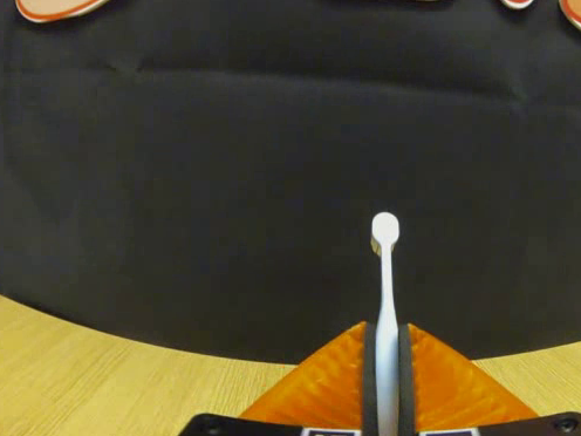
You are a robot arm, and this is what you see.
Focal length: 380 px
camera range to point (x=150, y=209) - 34.0 centimetres.
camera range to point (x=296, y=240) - 33.1 centimetres.
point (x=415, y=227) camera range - 31.3 centimetres.
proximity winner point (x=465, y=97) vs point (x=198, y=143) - Point (x=465, y=97).
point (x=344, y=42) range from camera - 26.8 centimetres.
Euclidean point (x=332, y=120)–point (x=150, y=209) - 19.2 centimetres.
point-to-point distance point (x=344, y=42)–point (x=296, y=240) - 19.5 centimetres.
